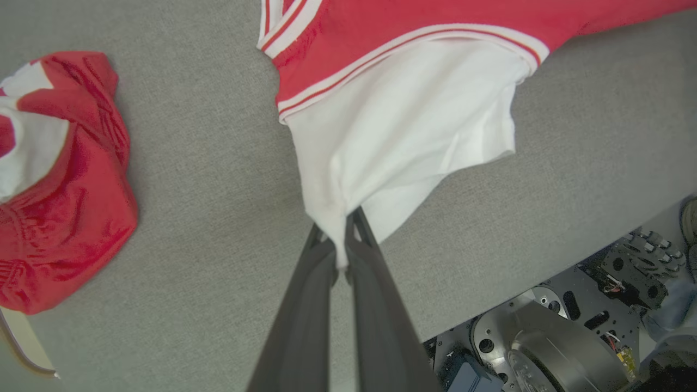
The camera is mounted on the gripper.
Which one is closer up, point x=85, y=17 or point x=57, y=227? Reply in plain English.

I'd say point x=57, y=227.

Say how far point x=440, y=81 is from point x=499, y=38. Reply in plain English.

Close to 1.8 inches.

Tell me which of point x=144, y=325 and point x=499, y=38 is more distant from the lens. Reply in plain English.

It's point x=144, y=325.

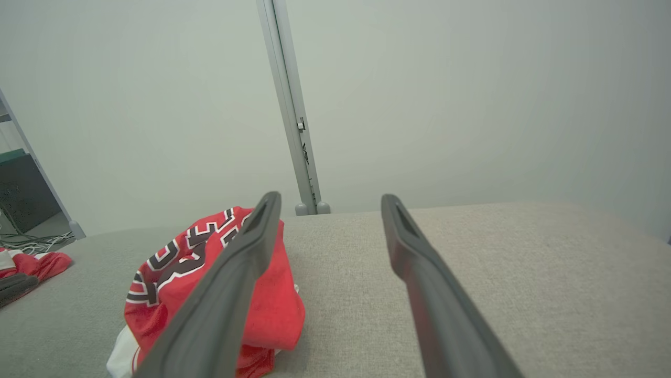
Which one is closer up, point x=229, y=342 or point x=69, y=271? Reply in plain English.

I'd say point x=229, y=342.

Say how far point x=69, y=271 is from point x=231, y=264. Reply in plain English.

Close to 22.2 inches.

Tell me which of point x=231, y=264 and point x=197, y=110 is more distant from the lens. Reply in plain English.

It's point x=197, y=110.

